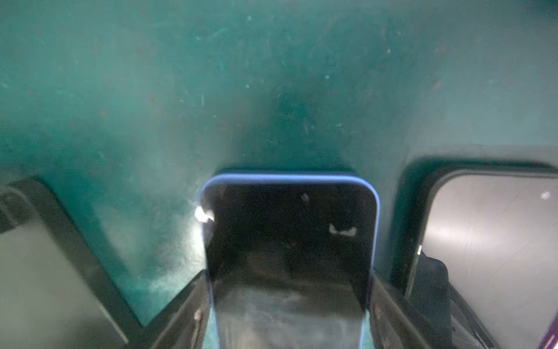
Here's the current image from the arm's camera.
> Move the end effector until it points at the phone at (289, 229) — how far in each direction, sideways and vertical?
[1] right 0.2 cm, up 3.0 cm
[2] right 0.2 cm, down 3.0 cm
1
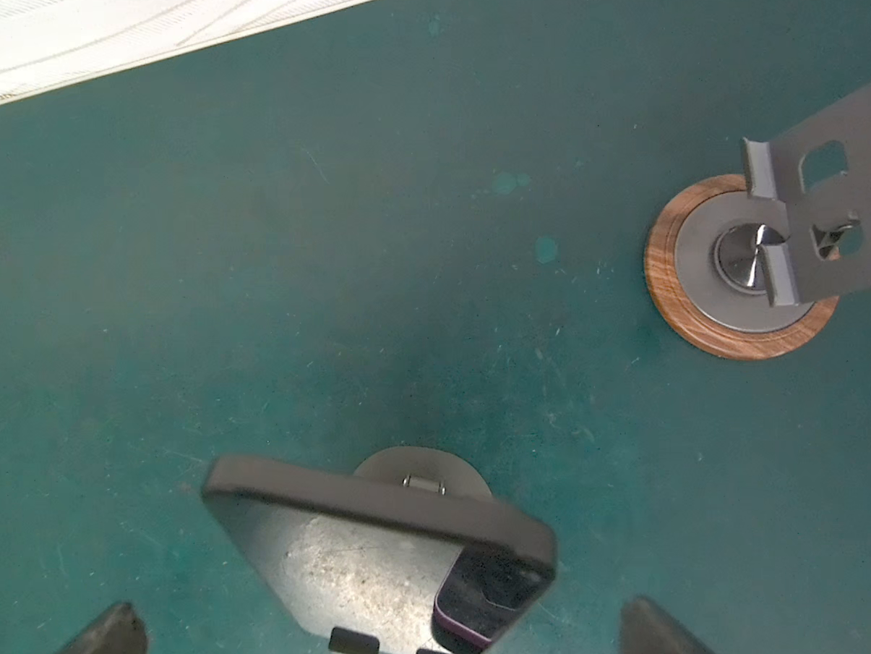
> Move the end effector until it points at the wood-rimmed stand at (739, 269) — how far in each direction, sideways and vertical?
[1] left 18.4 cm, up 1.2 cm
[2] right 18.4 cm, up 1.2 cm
2
